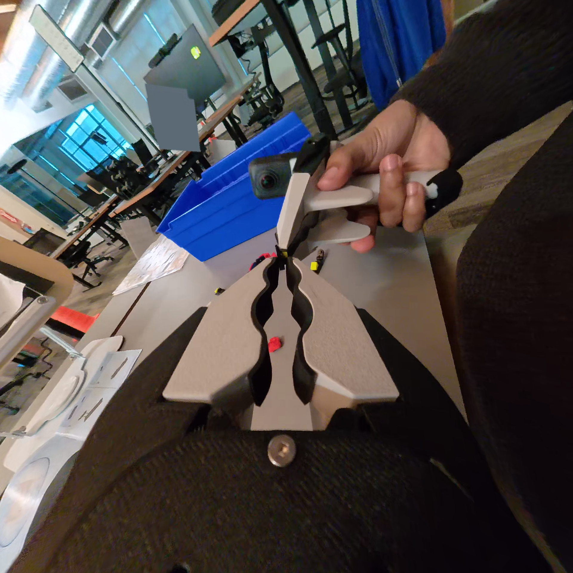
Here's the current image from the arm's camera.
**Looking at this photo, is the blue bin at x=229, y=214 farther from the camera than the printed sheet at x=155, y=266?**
No.

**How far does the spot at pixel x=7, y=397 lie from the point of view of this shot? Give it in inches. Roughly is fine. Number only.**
105

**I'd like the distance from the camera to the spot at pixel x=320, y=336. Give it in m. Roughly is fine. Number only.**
0.08

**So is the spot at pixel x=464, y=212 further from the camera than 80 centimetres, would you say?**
Yes.

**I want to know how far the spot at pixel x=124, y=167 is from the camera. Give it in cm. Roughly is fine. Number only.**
218

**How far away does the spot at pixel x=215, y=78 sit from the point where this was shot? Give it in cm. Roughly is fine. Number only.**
494

